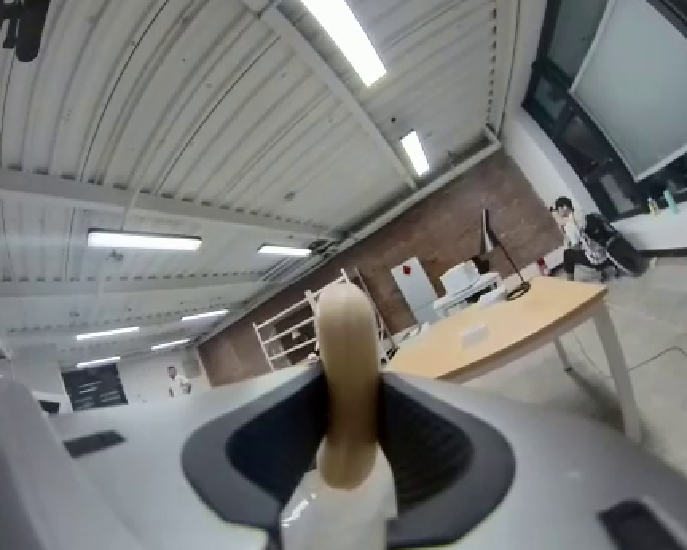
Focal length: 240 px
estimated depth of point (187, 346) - 6.15 m.
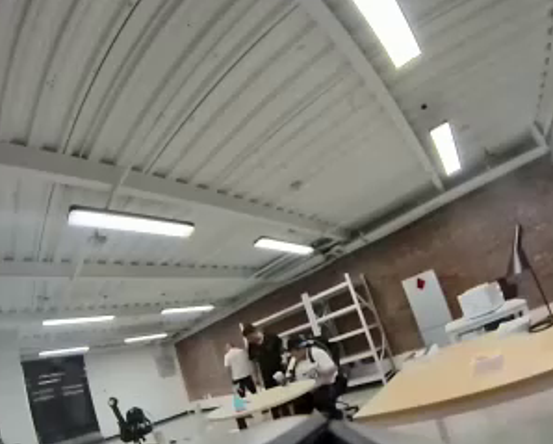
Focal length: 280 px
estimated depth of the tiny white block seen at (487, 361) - 0.76 m.
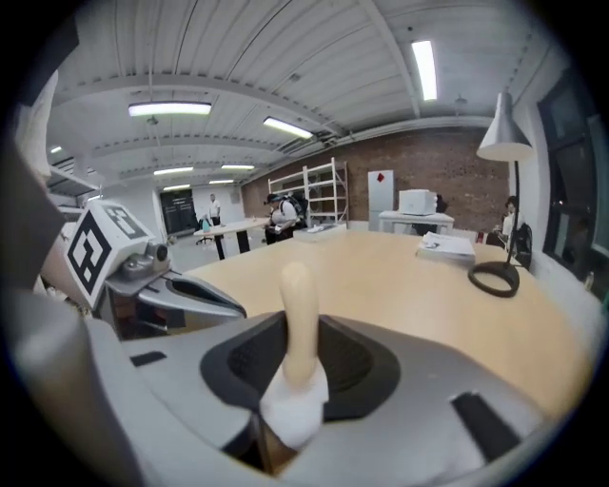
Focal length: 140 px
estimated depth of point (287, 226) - 2.18 m.
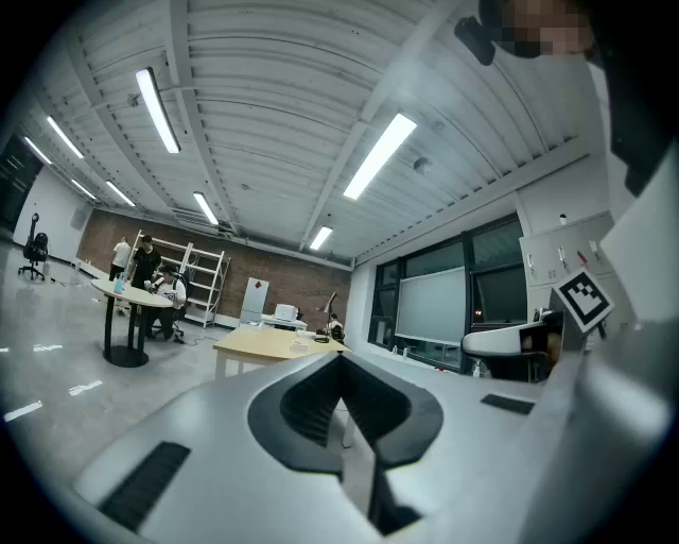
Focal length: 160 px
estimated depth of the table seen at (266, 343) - 1.06 m.
